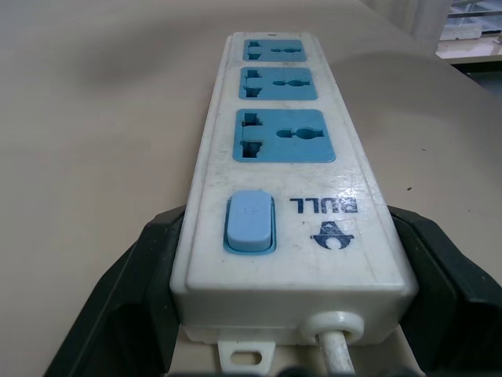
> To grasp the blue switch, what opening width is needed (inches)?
0.5 inches.
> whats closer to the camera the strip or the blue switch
The blue switch.
